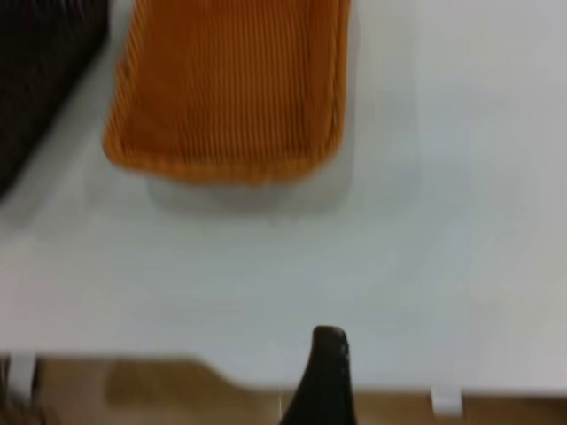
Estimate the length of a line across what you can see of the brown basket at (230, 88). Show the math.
True span ≈ 18.9 cm
Opposite edges: (117, 91), (345, 91)
Apparent span = 345 - 117 = 228 px
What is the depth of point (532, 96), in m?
0.492
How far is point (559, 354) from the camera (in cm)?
41.6
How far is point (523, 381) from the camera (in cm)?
41.4
